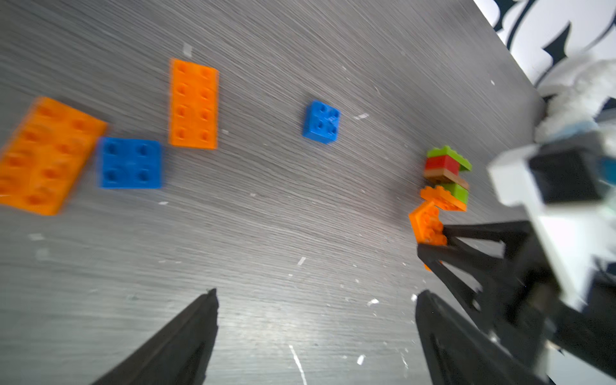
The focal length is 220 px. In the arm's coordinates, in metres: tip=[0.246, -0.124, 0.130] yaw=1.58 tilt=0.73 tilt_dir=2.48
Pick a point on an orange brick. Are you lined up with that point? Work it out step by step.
Orange brick: at (193, 114)
Where the gripper would land if lowered vertically: (250, 254)
Error right in the image ≈ -0.050 m
Error up in the image ≈ 0.109 m
Image right, in the arm's axes = (cos(yaw), sin(yaw)) = (cos(1.58), sin(1.58)) = (-0.009, 1.000)
Image up, in the arm's axes = (-sin(yaw), cos(yaw)) = (-1.000, -0.009)
Move = error right · image right + error up · image up = -0.050 · (-0.009, 1.000) + 0.109 · (-1.000, -0.009) = (-0.109, -0.051) m
New position = tip + move = (0.246, -0.124) + (-0.109, -0.051) = (0.137, -0.175) m
Length of the move = √((-0.109)² + (-0.051)²) = 0.120 m
Lined up (within 0.02 m)? 0.120 ≥ 0.02, so no
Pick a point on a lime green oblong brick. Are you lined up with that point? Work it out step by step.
Lime green oblong brick: at (437, 151)
Where the gripper would land if lowered vertically: (250, 254)
Error right in the image ≈ 0.253 m
Error up in the image ≈ 0.113 m
Image right, in the arm's axes = (cos(yaw), sin(yaw)) = (cos(1.58), sin(1.58)) = (-0.009, 1.000)
Image up, in the arm's axes = (-sin(yaw), cos(yaw)) = (-1.000, -0.009)
Move = error right · image right + error up · image up = 0.253 · (-0.009, 1.000) + 0.113 · (-1.000, -0.009) = (-0.115, 0.252) m
New position = tip + move = (0.246, -0.124) + (-0.115, 0.252) = (0.131, 0.128) m
Length of the move = √((-0.115)² + 0.252²) = 0.277 m
Lined up (within 0.02 m)? 0.277 ≥ 0.02, so no
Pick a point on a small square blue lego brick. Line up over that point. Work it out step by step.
Small square blue lego brick: at (129, 158)
Where the gripper would land if lowered vertically: (250, 254)
Error right in the image ≈ -0.086 m
Error up in the image ≈ 0.072 m
Image right, in the arm's axes = (cos(yaw), sin(yaw)) = (cos(1.58), sin(1.58)) = (-0.009, 1.000)
Image up, in the arm's axes = (-sin(yaw), cos(yaw)) = (-1.000, -0.009)
Move = error right · image right + error up · image up = -0.086 · (-0.009, 1.000) + 0.072 · (-1.000, -0.009) = (-0.071, -0.087) m
New position = tip + move = (0.246, -0.124) + (-0.071, -0.087) = (0.175, -0.211) m
Length of the move = √((-0.071)² + (-0.087)²) = 0.112 m
Lined up to begin with (within 0.02 m)? 0.112 ≥ 0.02, so no
